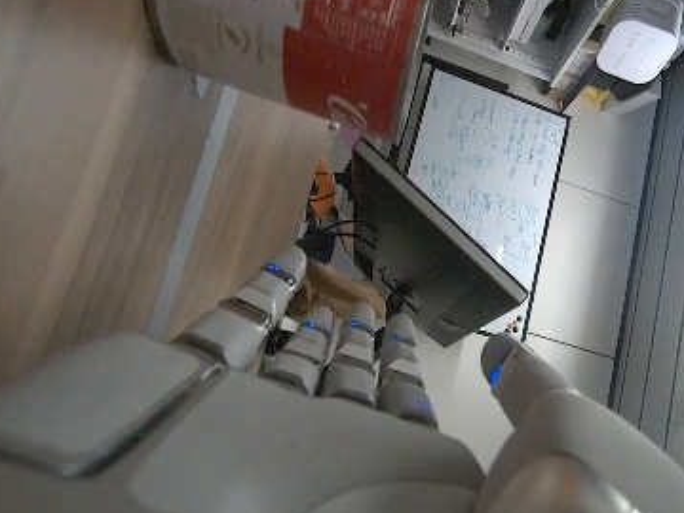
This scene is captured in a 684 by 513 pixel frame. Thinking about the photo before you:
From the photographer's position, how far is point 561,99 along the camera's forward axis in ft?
8.242

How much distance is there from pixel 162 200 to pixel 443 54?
260.0cm

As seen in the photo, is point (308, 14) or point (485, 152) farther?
point (485, 152)

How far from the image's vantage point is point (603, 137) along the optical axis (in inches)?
96.48

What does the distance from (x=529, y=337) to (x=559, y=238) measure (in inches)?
23.33

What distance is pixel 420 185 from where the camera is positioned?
7.251ft

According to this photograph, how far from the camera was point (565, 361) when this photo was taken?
2.187 meters

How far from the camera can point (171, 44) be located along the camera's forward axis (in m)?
0.197

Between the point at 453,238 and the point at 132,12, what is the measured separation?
0.554 m

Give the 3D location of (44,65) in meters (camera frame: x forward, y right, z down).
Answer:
(0.154, -0.085, -0.051)

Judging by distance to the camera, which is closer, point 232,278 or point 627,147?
point 232,278

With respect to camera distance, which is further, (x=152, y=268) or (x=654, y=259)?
(x=654, y=259)

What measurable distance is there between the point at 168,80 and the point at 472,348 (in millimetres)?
2263

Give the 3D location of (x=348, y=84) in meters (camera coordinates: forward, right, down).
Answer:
(0.181, 0.005, -0.064)

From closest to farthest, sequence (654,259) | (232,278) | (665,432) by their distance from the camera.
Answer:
(232,278) → (665,432) → (654,259)

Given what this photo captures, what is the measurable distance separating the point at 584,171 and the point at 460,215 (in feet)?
3.151

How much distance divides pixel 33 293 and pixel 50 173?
0.038m

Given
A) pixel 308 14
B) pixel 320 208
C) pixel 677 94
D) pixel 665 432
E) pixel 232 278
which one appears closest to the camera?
pixel 308 14

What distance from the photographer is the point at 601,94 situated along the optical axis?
247.8cm

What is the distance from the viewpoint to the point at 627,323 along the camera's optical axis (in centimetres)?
215.3

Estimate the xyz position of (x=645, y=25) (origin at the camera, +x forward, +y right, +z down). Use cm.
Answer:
(171.1, 134.0, -95.2)

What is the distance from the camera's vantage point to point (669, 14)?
1.704m

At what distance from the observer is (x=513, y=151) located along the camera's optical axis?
225.7 cm
